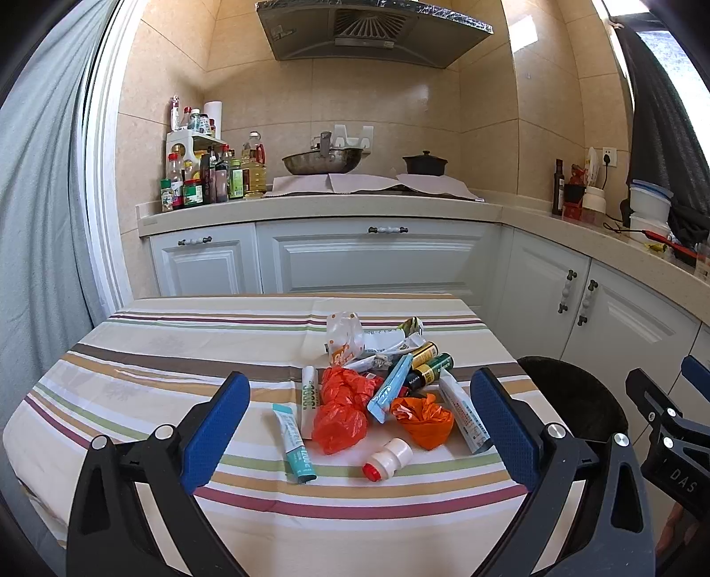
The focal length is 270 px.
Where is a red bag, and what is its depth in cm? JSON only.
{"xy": [346, 393], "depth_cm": 23.4}
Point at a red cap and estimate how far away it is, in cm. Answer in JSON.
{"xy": [368, 469], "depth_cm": 18.2}
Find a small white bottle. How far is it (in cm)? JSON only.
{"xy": [395, 453], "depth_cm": 19.0}
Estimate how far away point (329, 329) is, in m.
0.309
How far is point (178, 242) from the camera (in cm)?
69.6
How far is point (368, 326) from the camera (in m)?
0.427
